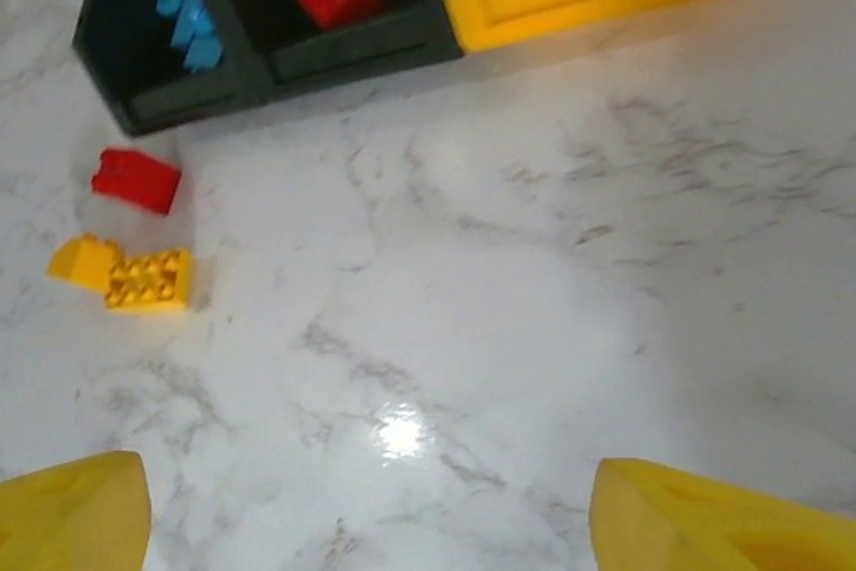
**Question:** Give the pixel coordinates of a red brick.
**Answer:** (x=136, y=178)

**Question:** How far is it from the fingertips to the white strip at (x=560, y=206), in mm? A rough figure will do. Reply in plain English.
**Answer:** I can't tell, because I don't see any white strip.

